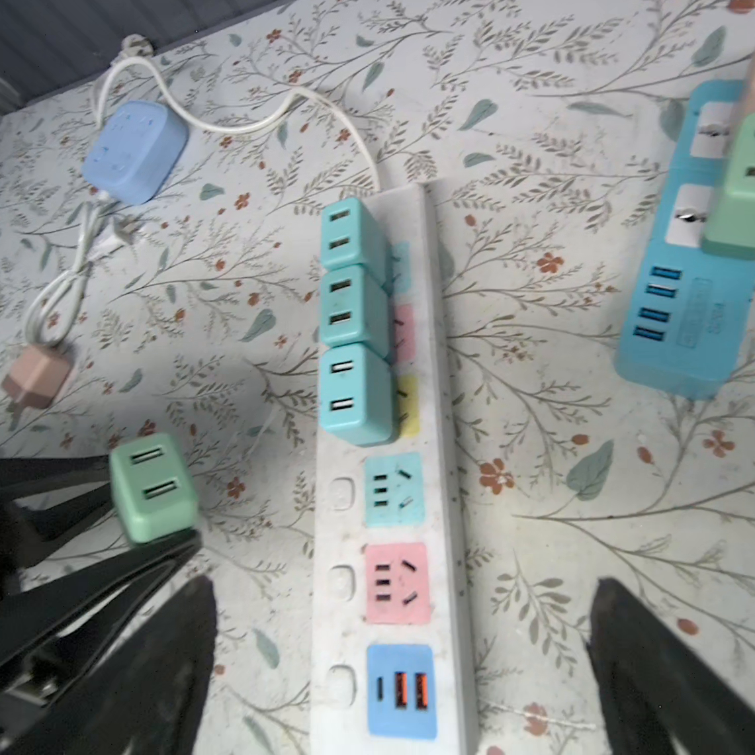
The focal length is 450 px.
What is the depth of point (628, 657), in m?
0.08
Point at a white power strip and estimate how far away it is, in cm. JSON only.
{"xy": [433, 695], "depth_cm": 20.1}
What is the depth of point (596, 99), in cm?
30.3
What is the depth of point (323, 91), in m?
0.41
